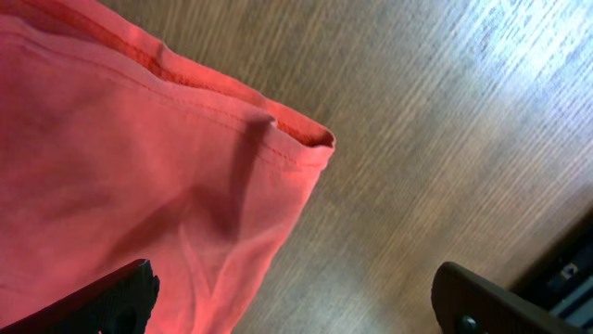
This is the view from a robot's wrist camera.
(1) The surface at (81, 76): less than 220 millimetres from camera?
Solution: yes
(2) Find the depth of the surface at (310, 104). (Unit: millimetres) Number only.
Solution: 144
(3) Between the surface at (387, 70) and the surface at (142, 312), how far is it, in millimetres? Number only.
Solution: 133
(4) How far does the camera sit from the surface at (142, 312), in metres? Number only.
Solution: 0.087
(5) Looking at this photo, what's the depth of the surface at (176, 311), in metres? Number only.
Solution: 0.196
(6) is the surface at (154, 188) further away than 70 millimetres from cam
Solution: yes
